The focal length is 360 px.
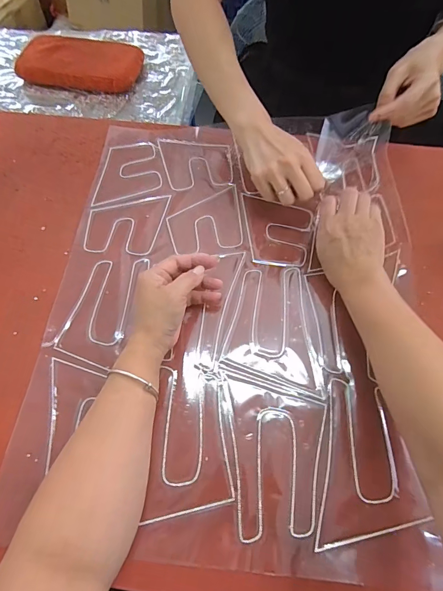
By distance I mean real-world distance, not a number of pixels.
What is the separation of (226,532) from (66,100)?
84.7 centimetres

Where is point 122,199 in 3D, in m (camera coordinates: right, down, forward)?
(-0.143, -0.138, 0.524)

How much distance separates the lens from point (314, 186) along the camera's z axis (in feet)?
1.485

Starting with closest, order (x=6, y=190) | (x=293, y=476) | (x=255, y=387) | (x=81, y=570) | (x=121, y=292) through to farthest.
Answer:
(x=81, y=570) < (x=293, y=476) < (x=255, y=387) < (x=121, y=292) < (x=6, y=190)

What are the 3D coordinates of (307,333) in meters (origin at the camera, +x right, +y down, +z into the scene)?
(0.102, 0.045, 0.432)

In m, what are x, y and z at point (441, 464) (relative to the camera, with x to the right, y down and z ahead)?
(0.164, 0.126, 0.271)

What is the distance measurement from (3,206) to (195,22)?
0.364 metres

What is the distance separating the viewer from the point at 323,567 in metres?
0.333

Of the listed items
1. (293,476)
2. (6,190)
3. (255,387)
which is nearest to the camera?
(293,476)

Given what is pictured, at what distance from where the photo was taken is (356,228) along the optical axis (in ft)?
1.367

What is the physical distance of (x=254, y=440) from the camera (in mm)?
381

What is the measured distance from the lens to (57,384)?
41.0cm

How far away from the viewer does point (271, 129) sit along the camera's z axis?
46.0cm

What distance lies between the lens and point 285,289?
1.494 ft

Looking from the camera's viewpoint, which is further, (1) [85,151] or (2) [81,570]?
(1) [85,151]

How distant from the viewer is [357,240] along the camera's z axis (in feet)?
1.360

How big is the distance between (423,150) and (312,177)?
0.805 feet

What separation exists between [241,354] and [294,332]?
6.8 centimetres

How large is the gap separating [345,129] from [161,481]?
0.499 m

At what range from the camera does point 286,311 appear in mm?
443

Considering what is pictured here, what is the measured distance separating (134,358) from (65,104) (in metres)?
0.664

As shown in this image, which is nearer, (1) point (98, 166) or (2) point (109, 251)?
(2) point (109, 251)

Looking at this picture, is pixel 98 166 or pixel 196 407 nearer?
pixel 196 407
